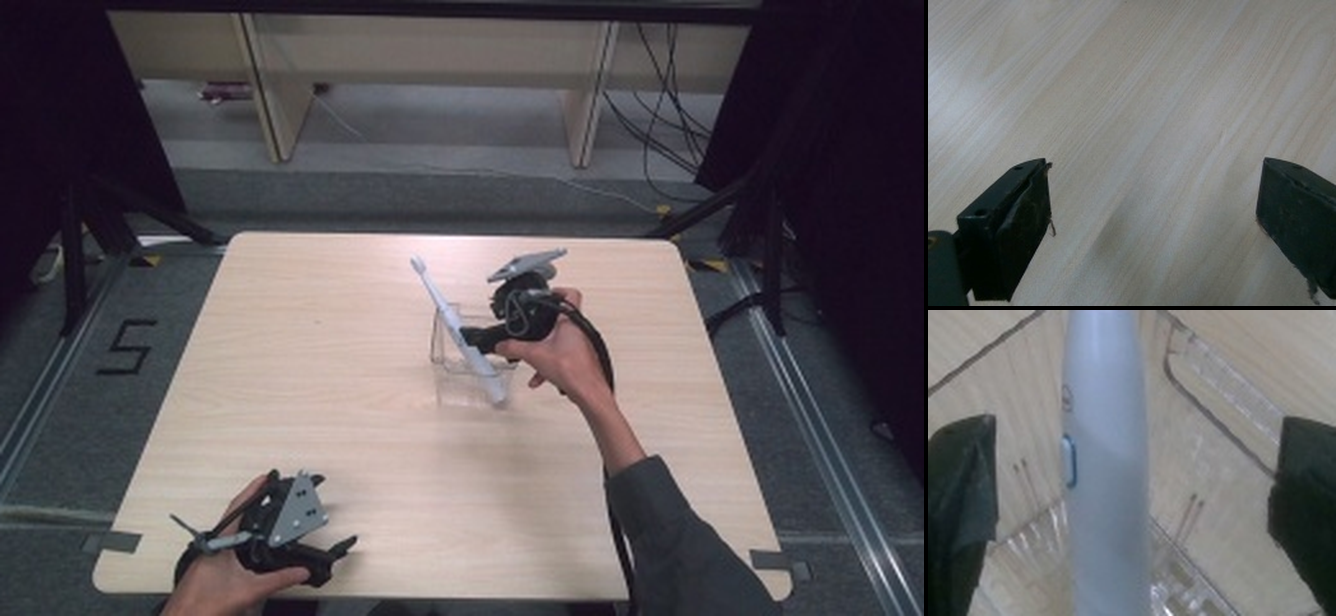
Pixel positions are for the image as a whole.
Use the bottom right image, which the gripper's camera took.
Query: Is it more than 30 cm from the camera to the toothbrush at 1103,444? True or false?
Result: false
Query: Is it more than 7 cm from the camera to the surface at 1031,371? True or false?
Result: true
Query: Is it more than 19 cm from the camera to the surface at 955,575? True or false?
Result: false
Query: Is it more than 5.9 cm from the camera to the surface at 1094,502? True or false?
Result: true
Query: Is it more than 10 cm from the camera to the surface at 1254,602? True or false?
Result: true
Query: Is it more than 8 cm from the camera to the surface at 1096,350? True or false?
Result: true
